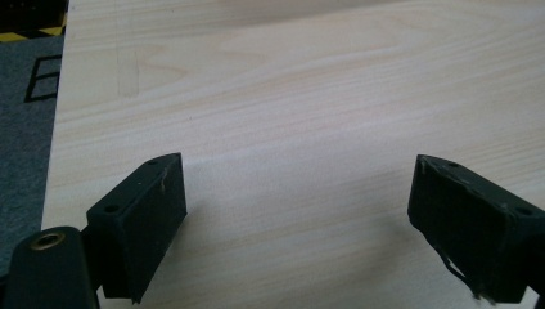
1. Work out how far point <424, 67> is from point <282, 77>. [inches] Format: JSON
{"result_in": 2.9}
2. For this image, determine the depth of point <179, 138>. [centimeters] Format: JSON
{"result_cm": 11.8}
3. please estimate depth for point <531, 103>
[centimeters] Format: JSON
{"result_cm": 13.2}
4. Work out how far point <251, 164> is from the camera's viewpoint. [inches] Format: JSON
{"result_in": 4.4}
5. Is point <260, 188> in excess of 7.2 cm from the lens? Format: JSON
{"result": true}
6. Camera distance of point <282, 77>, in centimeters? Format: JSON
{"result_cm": 13.6}
